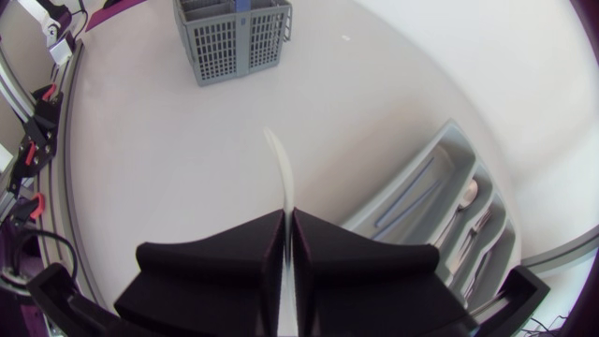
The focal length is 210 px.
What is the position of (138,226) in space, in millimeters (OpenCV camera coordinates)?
(-181, 81, 197)

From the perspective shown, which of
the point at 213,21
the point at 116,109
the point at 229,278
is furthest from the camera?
the point at 116,109

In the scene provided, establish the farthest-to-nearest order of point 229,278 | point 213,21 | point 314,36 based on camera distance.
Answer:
1. point 314,36
2. point 213,21
3. point 229,278

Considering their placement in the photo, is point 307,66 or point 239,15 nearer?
point 239,15

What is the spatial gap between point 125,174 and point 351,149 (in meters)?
0.314

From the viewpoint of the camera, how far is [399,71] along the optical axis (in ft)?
1.354

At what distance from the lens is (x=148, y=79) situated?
0.295 metres

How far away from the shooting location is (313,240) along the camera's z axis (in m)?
0.061

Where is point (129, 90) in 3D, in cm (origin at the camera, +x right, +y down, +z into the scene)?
(-28.1, -11.8, 27.9)

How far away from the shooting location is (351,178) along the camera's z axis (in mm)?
270

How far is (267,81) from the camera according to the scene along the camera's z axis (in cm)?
32.3

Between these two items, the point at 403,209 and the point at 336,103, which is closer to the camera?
the point at 403,209

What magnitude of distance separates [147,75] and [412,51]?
65.3 centimetres

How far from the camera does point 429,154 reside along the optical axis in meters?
0.311

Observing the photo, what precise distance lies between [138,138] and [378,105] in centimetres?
38.8

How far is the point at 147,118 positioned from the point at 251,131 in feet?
0.536

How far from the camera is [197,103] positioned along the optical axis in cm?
28.5

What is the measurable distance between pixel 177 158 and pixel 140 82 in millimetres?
185

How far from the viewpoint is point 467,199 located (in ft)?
0.864

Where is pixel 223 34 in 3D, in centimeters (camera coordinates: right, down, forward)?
(-9.0, -16.4, 23.7)

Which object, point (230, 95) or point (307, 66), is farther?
point (307, 66)

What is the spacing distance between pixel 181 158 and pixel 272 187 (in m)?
0.122

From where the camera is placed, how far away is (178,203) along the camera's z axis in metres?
0.219
